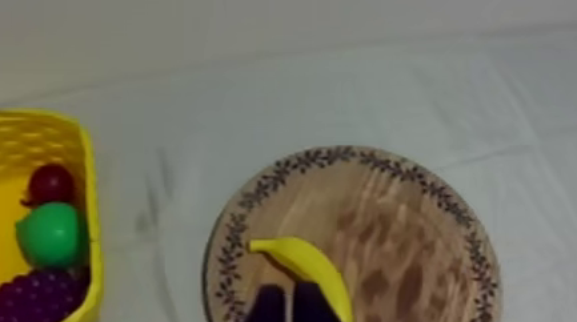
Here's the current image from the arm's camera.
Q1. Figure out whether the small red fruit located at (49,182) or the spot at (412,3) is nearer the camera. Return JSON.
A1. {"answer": "small red fruit located at (49,182)"}

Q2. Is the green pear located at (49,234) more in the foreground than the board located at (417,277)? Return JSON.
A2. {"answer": true}

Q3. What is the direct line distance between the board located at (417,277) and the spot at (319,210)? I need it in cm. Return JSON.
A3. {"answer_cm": 13.3}

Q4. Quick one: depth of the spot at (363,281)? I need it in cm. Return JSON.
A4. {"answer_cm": 53.0}

